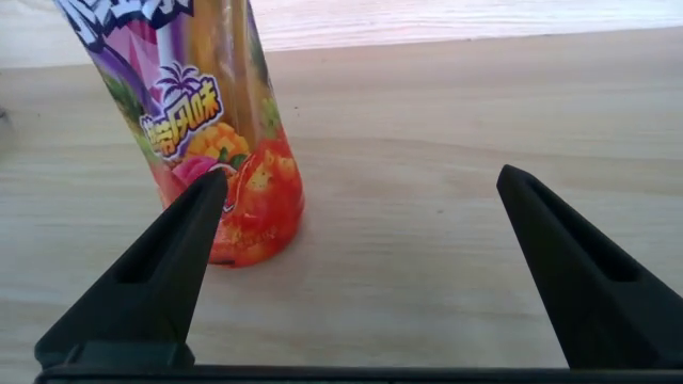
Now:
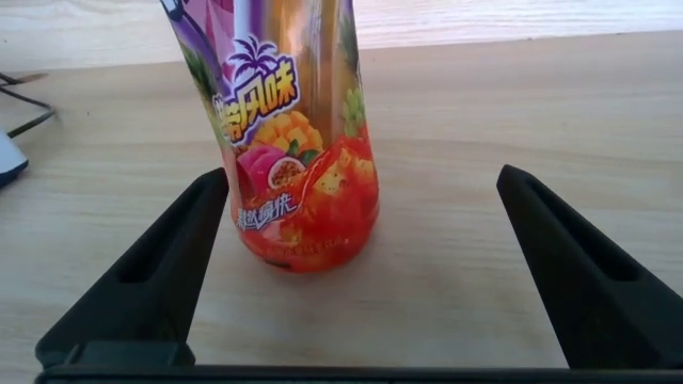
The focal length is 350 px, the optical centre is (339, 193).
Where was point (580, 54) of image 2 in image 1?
[508, 55]
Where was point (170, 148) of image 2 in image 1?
[122, 150]
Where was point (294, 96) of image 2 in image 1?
[218, 110]
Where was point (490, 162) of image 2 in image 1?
[409, 157]
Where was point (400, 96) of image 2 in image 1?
[343, 96]
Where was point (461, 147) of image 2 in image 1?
[390, 144]
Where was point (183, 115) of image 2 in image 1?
hidden
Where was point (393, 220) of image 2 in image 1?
[322, 211]
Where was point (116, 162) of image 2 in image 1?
[68, 165]
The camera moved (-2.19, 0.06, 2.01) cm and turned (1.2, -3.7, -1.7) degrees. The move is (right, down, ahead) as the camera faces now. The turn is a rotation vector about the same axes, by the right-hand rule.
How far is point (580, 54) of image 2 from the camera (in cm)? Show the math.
Match in image 1: (508, 55)
Lens distortion: small
Corrected for the turn = (508, 55) rotated by (-1.2, 3.7, 1.7) degrees = (539, 64)
Parallax in x = 539 - 580 = -41 px
Pixels from centre = 539 - 339 = 200 px
Depth = (focal length * move right - pixels from centre * move ahead) / parallax = (350 * (-2.19) - 200 * 2.01) / (-41) = (-766.5 - 402) / (-41) = -1168.5 / (-41) = 28.5 cm
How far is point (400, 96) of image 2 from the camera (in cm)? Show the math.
Match in image 1: (343, 96)
Lens distortion: small
Corrected for the turn = (343, 96) rotated by (-1.2, 3.7, 1.7) degrees = (368, 104)
Parallax in x = 368 - 400 = -32 px
Pixels from centre = 368 - 339 = 29 px
Depth = (focal length * move right - pixels from centre * move ahead) / parallax = (350 * (-2.19) - 29 * 2.01) / (-32) = (-766.5 - 58.29) / (-32) = -824.79 / (-32) = 25.8 cm
